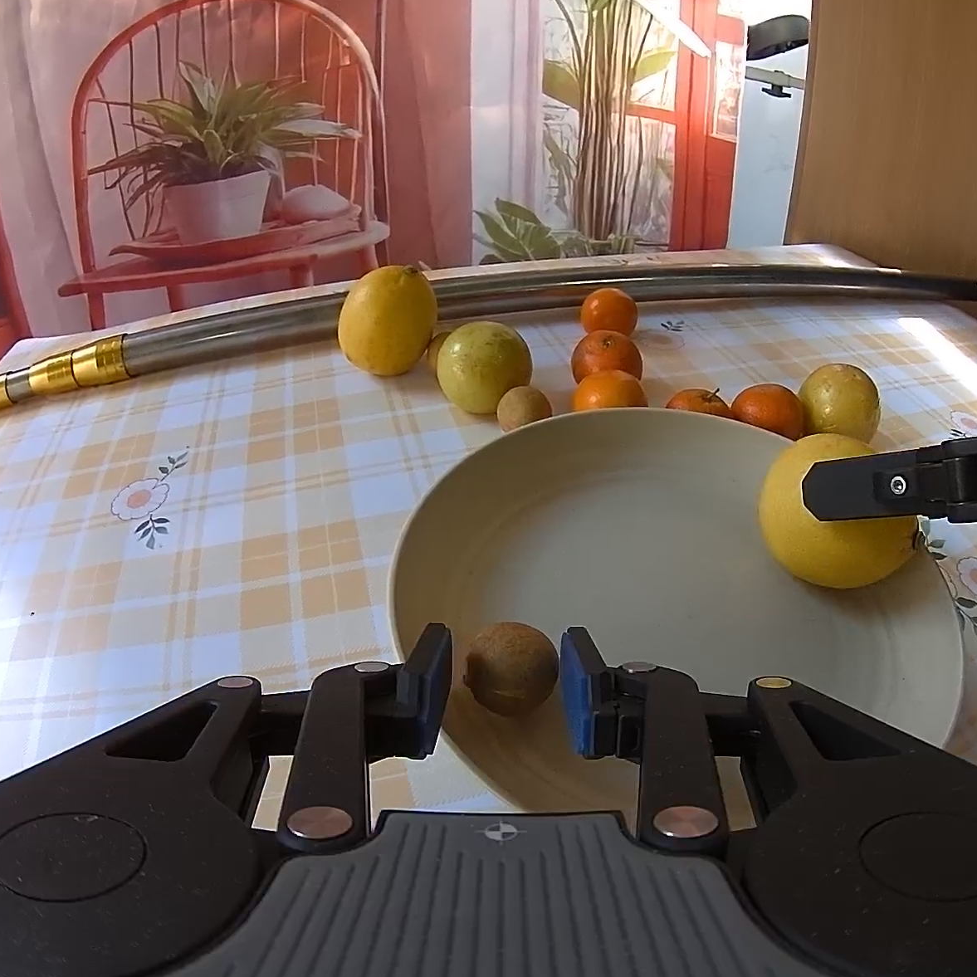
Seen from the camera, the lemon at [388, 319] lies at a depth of 31.5 centimetres.
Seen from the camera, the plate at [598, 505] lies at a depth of 25.2 centimetres.
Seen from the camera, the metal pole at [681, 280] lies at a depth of 43.2 centimetres.
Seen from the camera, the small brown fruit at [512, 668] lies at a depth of 14.4 centimetres.
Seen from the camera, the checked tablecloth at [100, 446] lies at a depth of 29.8 centimetres.
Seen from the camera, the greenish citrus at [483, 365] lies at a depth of 29.4 centimetres.
